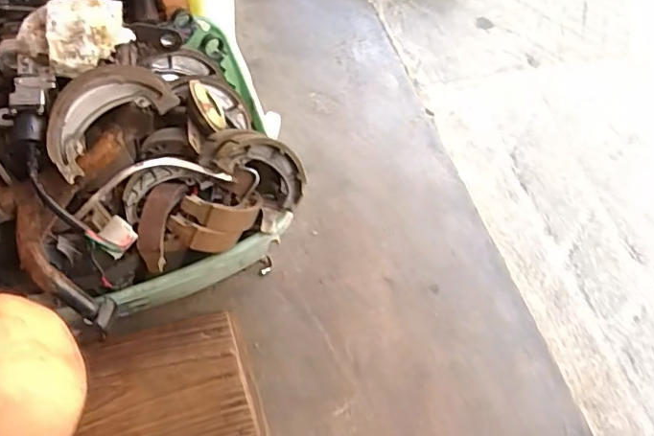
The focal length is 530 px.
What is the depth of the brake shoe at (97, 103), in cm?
48.0
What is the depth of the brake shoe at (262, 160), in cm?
57.5
